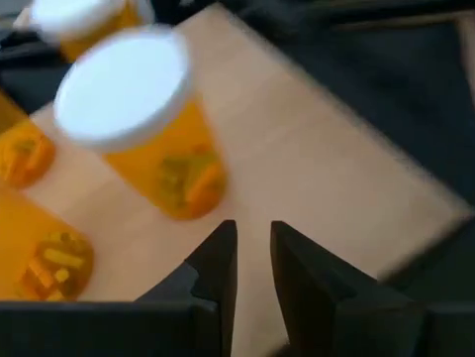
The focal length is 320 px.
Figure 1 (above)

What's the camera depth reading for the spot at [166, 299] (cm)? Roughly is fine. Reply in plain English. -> That's 6 cm.
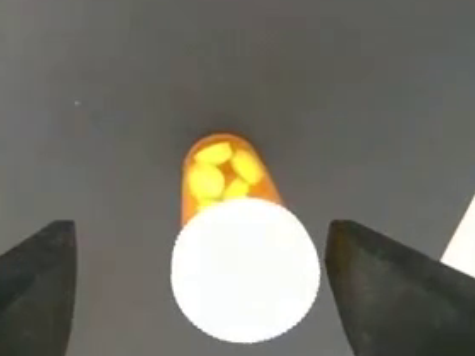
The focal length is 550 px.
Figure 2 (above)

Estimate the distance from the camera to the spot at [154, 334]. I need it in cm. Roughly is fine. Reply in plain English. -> About 17 cm.
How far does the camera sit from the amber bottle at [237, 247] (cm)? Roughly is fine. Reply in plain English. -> 10 cm, roughly.
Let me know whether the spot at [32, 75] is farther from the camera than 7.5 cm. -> yes
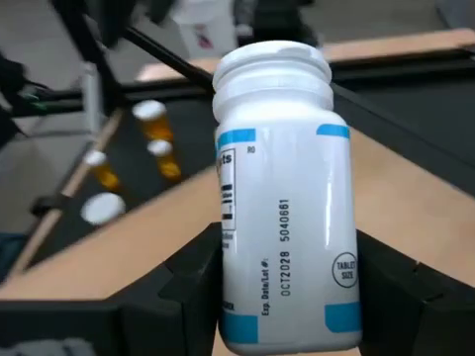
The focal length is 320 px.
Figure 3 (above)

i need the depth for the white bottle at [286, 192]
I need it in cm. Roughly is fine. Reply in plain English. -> Close to 8 cm.
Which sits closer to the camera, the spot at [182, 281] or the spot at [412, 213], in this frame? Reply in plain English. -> Looks like the spot at [182, 281].
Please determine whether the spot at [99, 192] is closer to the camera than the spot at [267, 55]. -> no
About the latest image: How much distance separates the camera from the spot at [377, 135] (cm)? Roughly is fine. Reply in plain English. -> 26 cm or so.
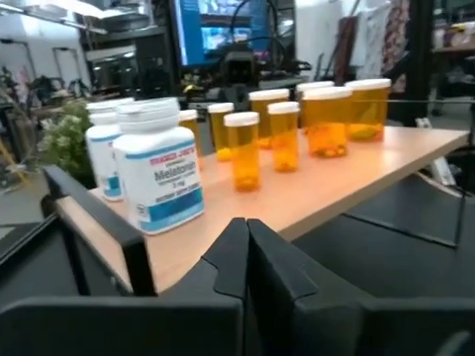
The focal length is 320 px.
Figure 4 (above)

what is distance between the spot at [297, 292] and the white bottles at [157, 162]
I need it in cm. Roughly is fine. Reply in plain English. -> It's about 15 cm.
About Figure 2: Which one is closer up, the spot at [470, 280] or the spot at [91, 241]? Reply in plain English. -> The spot at [470, 280] is closer.
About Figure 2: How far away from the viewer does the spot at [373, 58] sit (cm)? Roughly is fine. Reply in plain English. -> The depth is 15 cm.
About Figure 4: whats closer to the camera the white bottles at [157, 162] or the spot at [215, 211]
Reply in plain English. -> Pretty sure it's the white bottles at [157, 162].
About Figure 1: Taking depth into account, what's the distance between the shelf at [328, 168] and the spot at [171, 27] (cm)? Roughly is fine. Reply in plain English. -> Roughly 38 cm in a straight line.
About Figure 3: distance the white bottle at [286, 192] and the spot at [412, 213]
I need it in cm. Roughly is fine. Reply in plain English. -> Roughly 17 cm in a straight line.
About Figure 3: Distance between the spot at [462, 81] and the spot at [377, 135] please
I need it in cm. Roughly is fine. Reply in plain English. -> Looks like 41 cm.
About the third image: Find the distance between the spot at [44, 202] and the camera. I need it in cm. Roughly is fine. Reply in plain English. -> The camera is 52 cm from the spot at [44, 202].
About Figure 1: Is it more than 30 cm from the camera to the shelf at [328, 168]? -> no
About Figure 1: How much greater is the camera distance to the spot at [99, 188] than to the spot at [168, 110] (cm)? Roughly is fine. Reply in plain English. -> I'd say 7 cm.
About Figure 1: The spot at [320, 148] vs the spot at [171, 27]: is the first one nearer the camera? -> yes
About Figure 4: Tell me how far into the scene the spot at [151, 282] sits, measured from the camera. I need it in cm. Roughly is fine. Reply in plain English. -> The camera is 14 cm from the spot at [151, 282].
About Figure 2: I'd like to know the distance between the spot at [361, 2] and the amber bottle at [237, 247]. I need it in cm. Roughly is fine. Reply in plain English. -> Looks like 8 cm.
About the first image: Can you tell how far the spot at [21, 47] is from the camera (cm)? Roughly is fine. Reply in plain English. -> Somewhere near 53 cm.
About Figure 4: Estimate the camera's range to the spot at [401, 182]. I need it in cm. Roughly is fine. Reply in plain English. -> The spot at [401, 182] sits about 64 cm away.
